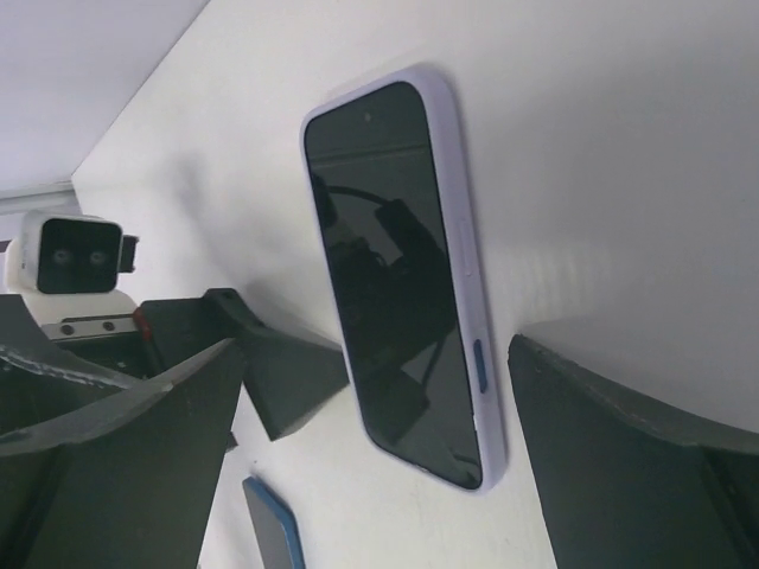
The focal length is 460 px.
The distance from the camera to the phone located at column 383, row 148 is 15.8 cm.
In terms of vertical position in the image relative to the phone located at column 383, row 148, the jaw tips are further down.
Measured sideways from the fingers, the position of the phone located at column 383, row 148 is 0.2 cm right.
